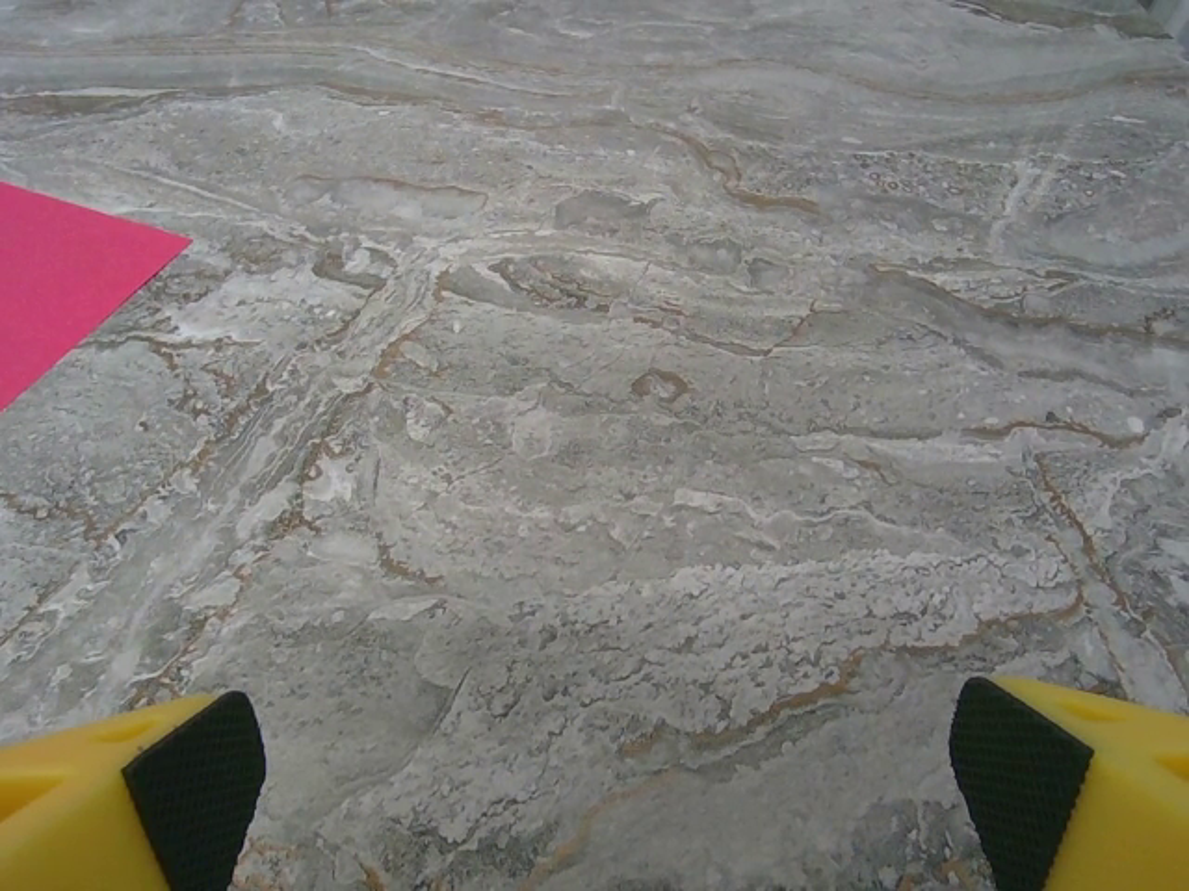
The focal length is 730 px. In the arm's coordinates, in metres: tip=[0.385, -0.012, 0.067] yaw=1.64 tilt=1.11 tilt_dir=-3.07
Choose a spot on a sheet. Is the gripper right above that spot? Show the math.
Sheet: at (56, 279)
Spot straight below the gripper: (604, 810)
Offset right in the picture ≈ -0.166 m
Offset up in the picture ≈ 0.149 m
Picture right, in the arm's axes = (cos(yaw), sin(yaw)) = (cos(1.64), sin(1.64)) = (-0.069, 0.998)
Picture up, in the arm's axes = (-sin(yaw), cos(yaw)) = (-0.998, -0.069)
Move = offset right × picture right + offset up × picture up = -0.166 × (-0.069, 0.998) + 0.149 × (-0.998, -0.069) = (-0.137, -0.176) m
Goal = tip + move = (0.385, -0.012) + (-0.137, -0.176) = (0.248, -0.188) m
Length of the move = √((-0.137)² + (-0.176)²) = 0.223 m
Lined up (within 0.02 m)? 0.223 ≥ 0.02, so no
